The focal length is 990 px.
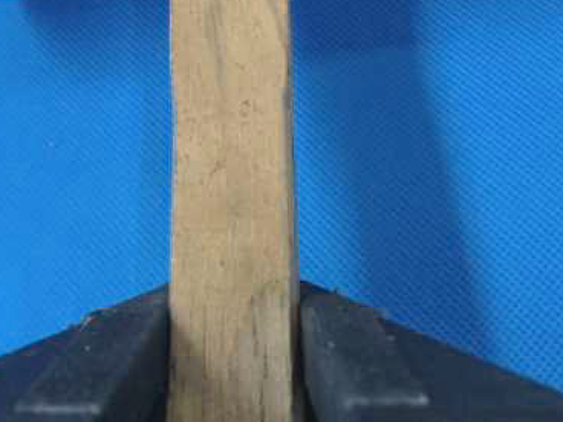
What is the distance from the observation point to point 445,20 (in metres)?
0.218

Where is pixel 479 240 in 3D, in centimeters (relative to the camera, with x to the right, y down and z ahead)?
(3.9, 0.6, 19.8)

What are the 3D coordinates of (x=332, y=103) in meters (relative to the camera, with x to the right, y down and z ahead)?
(0.011, -0.023, 0.214)

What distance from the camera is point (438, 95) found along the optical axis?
0.212 metres

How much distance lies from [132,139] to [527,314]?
0.089 meters

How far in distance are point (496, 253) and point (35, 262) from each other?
9.4 centimetres

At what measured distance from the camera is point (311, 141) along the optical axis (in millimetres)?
211

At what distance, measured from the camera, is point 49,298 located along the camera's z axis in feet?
0.662

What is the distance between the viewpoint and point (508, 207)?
0.657ft

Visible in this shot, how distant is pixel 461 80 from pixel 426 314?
0.172 feet

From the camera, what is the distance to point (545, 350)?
0.188 meters

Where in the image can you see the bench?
(231, 142)

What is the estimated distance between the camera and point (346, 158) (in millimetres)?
208

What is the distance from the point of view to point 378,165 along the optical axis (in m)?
0.207

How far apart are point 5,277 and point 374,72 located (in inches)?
3.52
